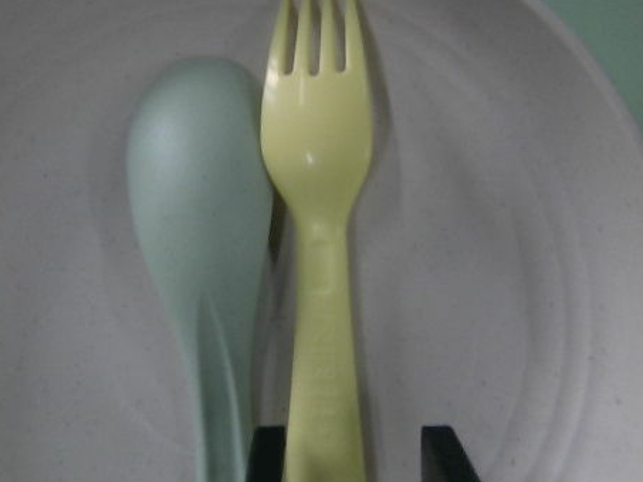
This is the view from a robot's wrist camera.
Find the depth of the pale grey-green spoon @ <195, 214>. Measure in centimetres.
The depth is 15.1 cm.
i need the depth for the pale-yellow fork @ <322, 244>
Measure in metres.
That's 0.161 m.
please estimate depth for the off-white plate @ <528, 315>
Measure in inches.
Depth: 6.6 in.
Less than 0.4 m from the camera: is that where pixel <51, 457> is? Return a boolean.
True
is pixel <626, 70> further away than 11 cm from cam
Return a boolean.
True
